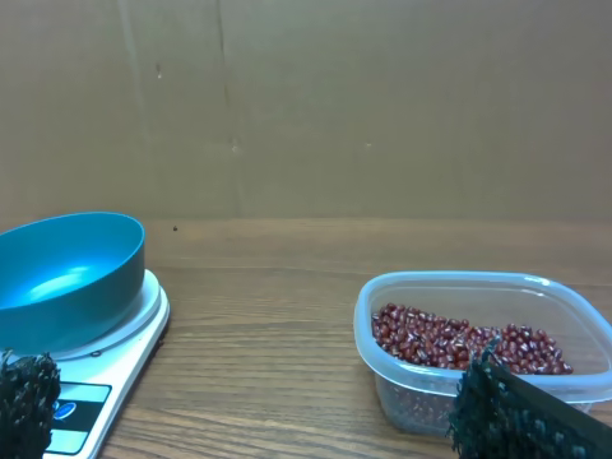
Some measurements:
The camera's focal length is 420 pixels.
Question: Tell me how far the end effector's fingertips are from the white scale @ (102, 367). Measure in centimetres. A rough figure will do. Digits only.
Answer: 29

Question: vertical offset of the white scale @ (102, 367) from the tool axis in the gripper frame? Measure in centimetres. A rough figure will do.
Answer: 17 down

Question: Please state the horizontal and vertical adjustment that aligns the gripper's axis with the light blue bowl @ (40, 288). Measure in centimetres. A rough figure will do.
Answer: 23 left, 16 down

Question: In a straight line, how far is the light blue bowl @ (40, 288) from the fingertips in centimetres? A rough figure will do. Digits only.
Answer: 39

